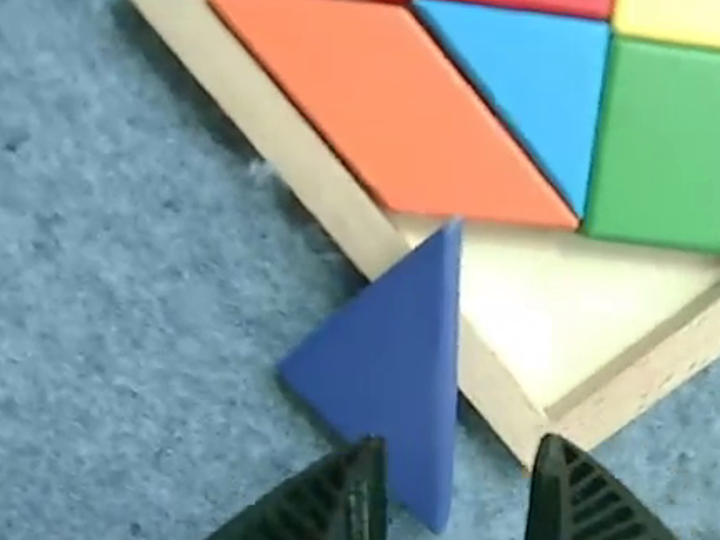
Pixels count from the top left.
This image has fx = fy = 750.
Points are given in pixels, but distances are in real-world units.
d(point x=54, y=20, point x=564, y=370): 11.5 centimeters
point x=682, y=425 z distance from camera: 14.8 centimeters
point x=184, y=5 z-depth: 13.5 centimeters
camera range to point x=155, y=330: 15.3 centimeters
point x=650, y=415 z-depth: 14.8 centimeters
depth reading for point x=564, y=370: 14.5 centimeters
